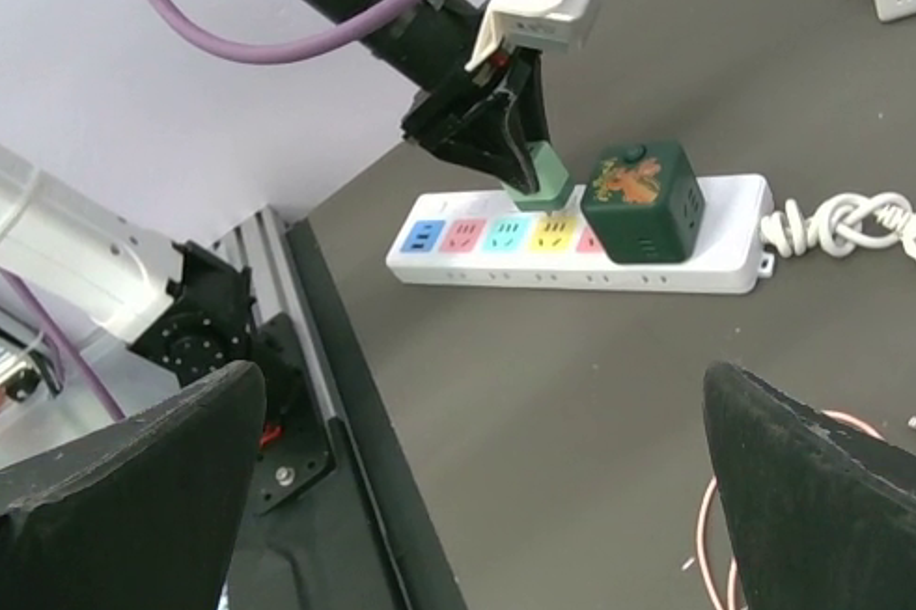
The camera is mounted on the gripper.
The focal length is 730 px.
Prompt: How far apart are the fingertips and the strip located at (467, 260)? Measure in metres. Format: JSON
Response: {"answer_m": 0.41}

